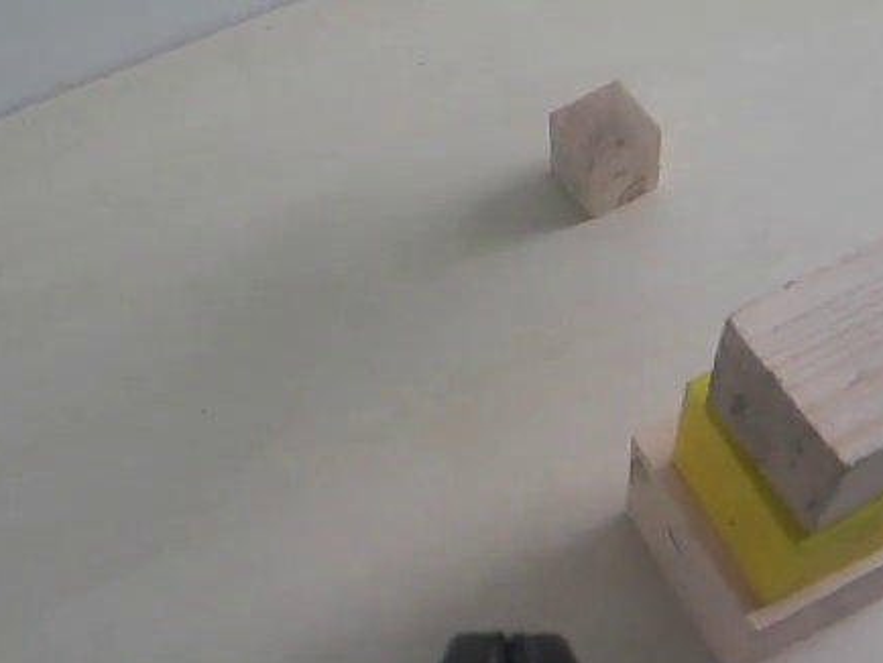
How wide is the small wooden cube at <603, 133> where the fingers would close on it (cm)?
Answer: 5.7 cm.
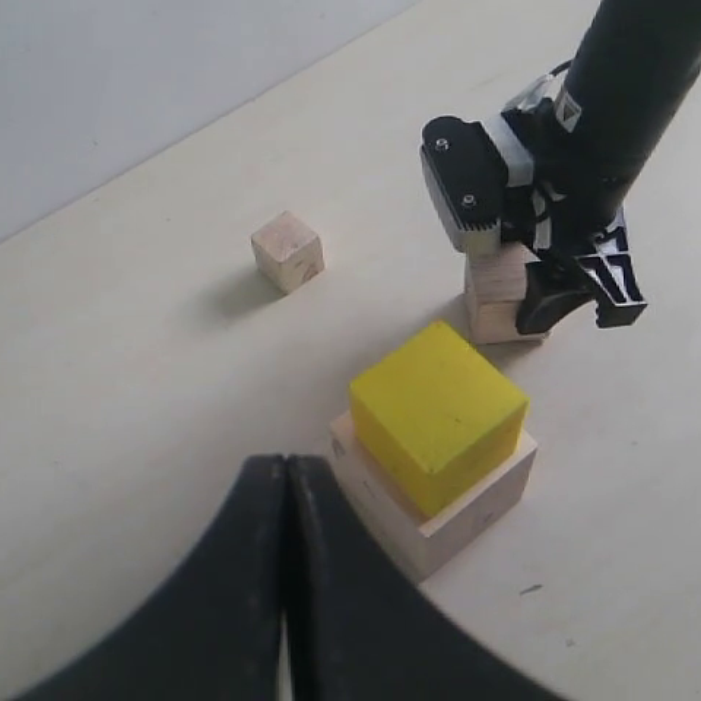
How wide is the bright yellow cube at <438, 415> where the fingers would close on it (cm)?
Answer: 7.4 cm.
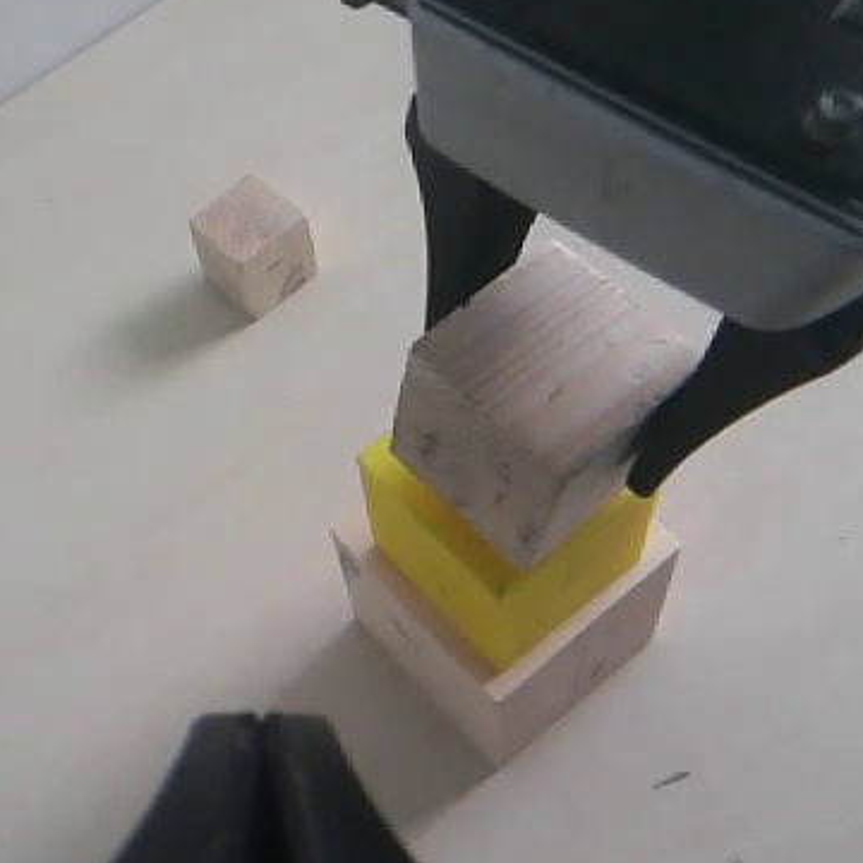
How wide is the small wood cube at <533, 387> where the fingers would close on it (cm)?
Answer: 6.4 cm.
